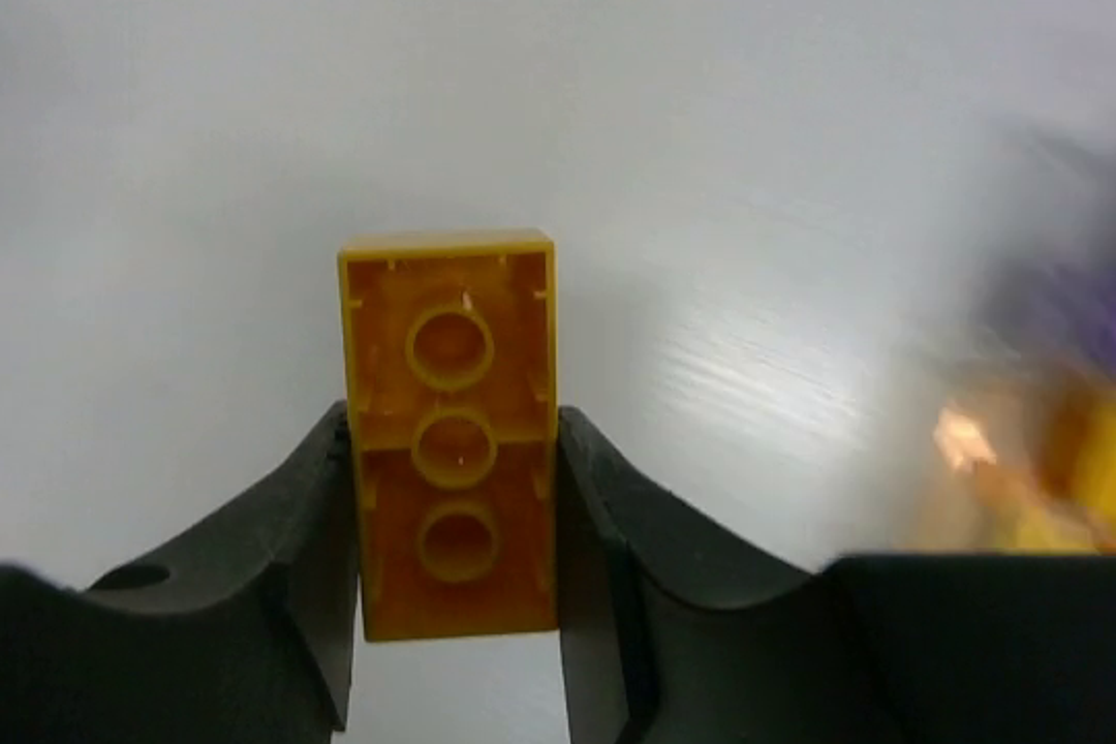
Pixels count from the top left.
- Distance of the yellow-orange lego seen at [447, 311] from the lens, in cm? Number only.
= 12.5
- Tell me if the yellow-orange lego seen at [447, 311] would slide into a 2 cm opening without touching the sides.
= No
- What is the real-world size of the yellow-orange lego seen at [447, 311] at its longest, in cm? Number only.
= 6.8
